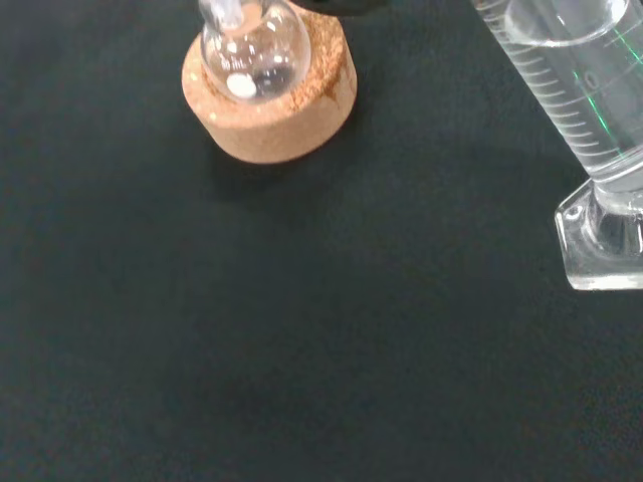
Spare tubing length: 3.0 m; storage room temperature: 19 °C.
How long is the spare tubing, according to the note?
3.0 m
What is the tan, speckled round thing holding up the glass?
It is a cork ring used as a stand.
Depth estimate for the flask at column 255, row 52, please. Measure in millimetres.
257 mm
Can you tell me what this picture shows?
A rounded glass vessel sits on a cork ring near the top, and a clear graduated cylinder with liquid in it is at the upper right, all on a dark surface.
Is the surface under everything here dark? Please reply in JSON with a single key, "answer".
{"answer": "yes"}
